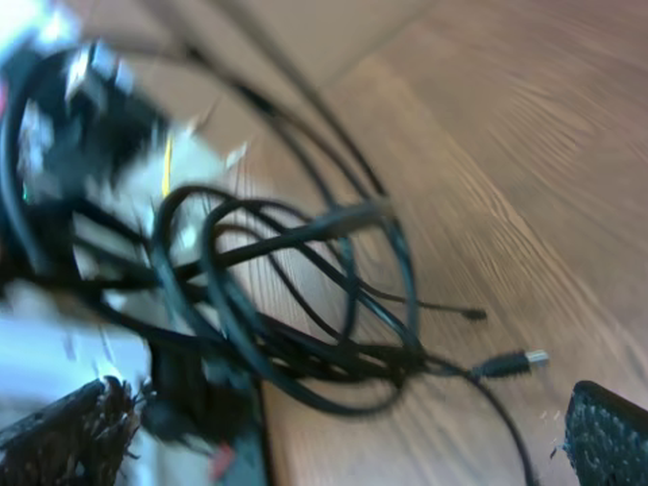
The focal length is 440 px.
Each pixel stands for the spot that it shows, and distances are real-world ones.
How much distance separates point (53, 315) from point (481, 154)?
18.96 inches

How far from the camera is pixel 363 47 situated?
33.53 inches

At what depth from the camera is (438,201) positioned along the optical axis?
0.539m

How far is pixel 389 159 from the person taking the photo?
2.088 ft

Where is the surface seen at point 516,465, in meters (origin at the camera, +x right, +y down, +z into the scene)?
(0.157, 0.181, 0.344)

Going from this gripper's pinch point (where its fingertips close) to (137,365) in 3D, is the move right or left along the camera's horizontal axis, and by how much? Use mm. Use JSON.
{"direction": "left", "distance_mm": 169}

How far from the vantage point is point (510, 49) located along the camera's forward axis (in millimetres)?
611

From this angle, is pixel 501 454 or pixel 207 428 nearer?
pixel 501 454

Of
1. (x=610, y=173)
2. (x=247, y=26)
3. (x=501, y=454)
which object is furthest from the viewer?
(x=247, y=26)

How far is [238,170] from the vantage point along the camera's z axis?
2.914 feet

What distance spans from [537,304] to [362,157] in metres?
0.366

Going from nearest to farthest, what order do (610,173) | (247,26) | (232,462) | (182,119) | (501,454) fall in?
(501,454) < (610,173) < (232,462) < (247,26) < (182,119)

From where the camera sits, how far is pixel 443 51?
70.1cm

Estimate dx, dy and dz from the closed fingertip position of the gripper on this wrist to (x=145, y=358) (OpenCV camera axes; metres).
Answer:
(-0.165, 0.068, 0.306)

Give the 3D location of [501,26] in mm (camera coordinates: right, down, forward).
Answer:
(273, -333, 649)

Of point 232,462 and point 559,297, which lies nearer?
point 559,297

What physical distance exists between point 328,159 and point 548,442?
520mm

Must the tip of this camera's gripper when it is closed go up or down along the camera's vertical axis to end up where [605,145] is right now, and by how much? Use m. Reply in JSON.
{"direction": "up", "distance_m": 0.139}

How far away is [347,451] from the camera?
0.438 meters

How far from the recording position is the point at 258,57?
0.818m

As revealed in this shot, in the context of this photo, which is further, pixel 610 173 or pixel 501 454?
pixel 610 173

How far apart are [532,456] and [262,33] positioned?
30.23 inches

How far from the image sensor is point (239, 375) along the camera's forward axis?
1.643ft

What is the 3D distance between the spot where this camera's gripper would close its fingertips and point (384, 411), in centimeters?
37.2

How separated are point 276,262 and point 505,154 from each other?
0.354 metres

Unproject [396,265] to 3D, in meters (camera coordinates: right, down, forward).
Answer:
(0.088, 0.027, 0.527)
